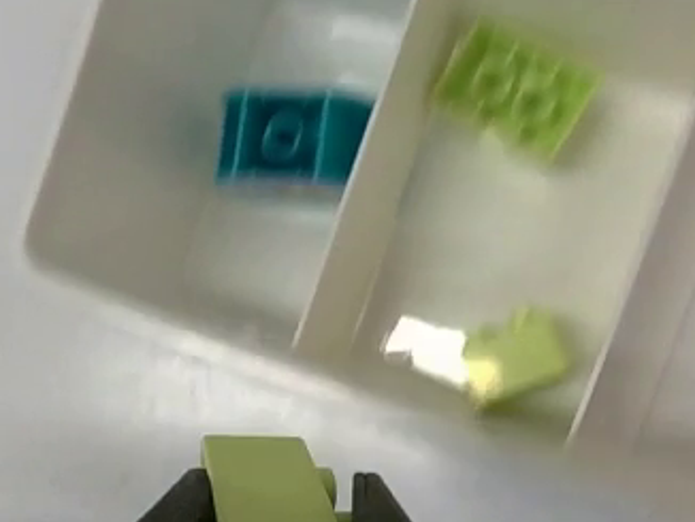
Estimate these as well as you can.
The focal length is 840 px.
In which direction, right or left, would the small lime-green plastic brick at pixel (519, 356) travel across the frame if it were taken away from the middle? Format: JSON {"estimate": "right"}
With x growing to the right, is centre_x minus the small lime-green plastic brick at pixel (519, 356)'s x greater than zero? Format: JSON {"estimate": "no"}
